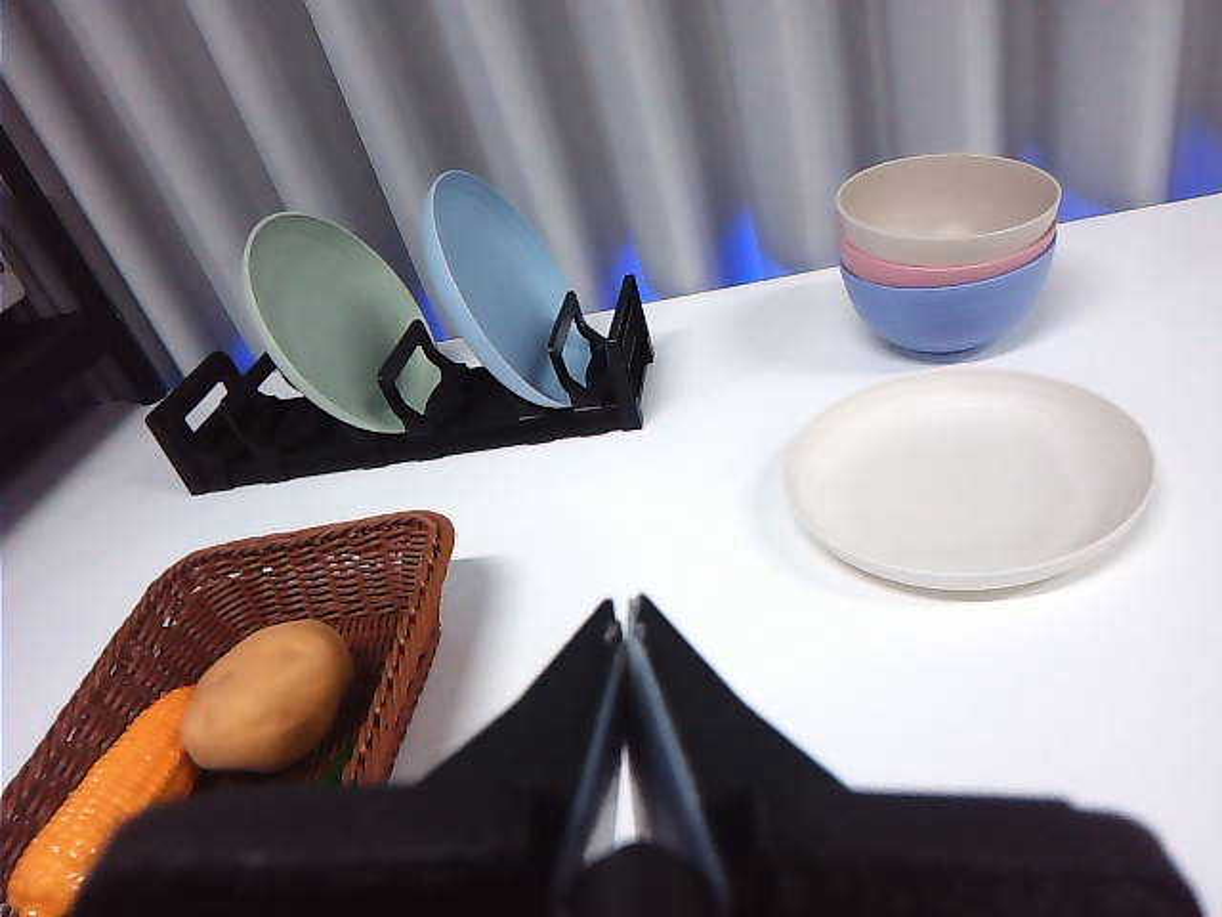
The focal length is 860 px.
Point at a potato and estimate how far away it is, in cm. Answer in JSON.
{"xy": [264, 705], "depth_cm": 40.6}
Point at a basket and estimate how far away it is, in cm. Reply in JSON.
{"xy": [367, 577], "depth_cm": 51.6}
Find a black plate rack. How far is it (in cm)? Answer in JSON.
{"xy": [260, 438], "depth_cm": 71.8}
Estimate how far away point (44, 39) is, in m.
0.736
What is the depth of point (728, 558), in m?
0.517
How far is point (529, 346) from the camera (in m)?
0.678
